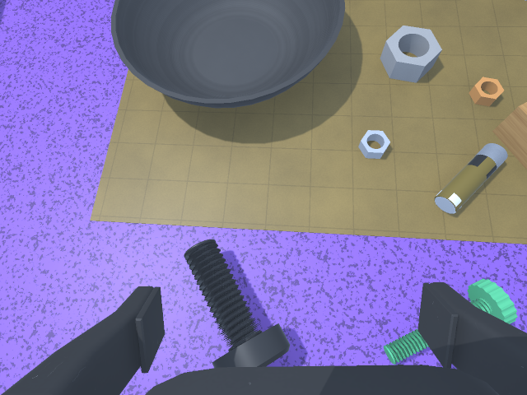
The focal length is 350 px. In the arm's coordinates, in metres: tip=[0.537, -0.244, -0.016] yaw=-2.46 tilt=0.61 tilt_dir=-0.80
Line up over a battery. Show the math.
Battery: pixel (470, 178)
Going straight down, the gripper lands at: (289, 314)
Gap right in the picture: about 0.108 m
Gap up in the picture: about 0.075 m
Picture right, in the arm's axes = (cos(yaw), sin(yaw)) = (cos(-2.46), sin(-2.46)) = (-0.777, -0.630)
Picture up, in the arm's axes = (-sin(yaw), cos(yaw)) = (0.630, -0.777)
Move = gap right * picture right + gap up * picture up = 0.108 * (-0.777, -0.630) + 0.075 * (0.630, -0.777) = (-0.037, -0.126) m
Target = tip + move = (0.537, -0.244) + (-0.037, -0.126) = (0.500, -0.370) m
Distance to move = sqrt((-0.037)^2 + (-0.126)^2) = 0.131 m
Lined up before moving (within 0.02 m)? 0.131 >= 0.02, so no
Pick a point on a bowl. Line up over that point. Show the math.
Bowl: pixel (224, 45)
Going straight down, the gripper lands at: (289, 314)
Gap right in the picture: about -0.041 m
Gap up in the picture: about 0.193 m
Picture right, in the arm's axes = (cos(yaw), sin(yaw)) = (cos(-2.46), sin(-2.46)) = (-0.777, -0.630)
Picture up, in the arm's axes = (-sin(yaw), cos(yaw)) = (0.630, -0.777)
Move = gap right * picture right + gap up * picture up = -0.041 * (-0.777, -0.630) + 0.193 * (0.630, -0.777) = (0.153, -0.124) m
Target = tip + move = (0.537, -0.244) + (0.153, -0.124) = (0.690, -0.368) m
Distance to move = sqrt(0.153^2 + (-0.124)^2) = 0.197 m
Lined up before moving (within 0.02 m)? 0.197 >= 0.02, so no
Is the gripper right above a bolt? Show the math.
Bolt: pixel (233, 311)
Going straight down, the gripper lands at: (289, 314)
Gap right in the picture: about -0.029 m
Gap up in the picture: about 0.001 m
Picture right, in the arm's axes = (cos(yaw), sin(yaw)) = (cos(-2.46), sin(-2.46)) = (-0.777, -0.630)
Picture up, in the arm's axes = (-sin(yaw), cos(yaw)) = (0.630, -0.777)
Move = gap right * picture right + gap up * picture up = -0.029 * (-0.777, -0.630) + 0.001 * (0.630, -0.777) = (0.023, 0.017) m
Target = tip + move = (0.537, -0.244) + (0.023, 0.017) = (0.560, -0.227) m
Distance to move = sqrt(0.023^2 + 0.017^2) = 0.029 m
Lined up (within 0.02 m)? 0.029 >= 0.02, so no
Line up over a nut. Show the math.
Nut: pixel (376, 137)
Going straight down, the gripper lands at: (289, 314)
Gap right in the picture: about 0.060 m
Gap up in the picture: about 0.109 m
Picture right, in the arm's axes = (cos(yaw), sin(yaw)) = (cos(-2.46), sin(-2.46)) = (-0.777, -0.630)
Picture up, in the arm's axes = (-sin(yaw), cos(yaw)) = (0.630, -0.777)
Move = gap right * picture right + gap up * picture up = 0.060 * (-0.777, -0.630) + 0.109 * (0.630, -0.777) = (0.022, -0.122) m
Target = tip + move = (0.537, -0.244) + (0.022, -0.122) = (0.559, -0.366) m
Distance to move = sqrt(0.022^2 + (-0.122)^2) = 0.124 m
Lined up before moving (within 0.02 m)? 0.124 >= 0.02, so no
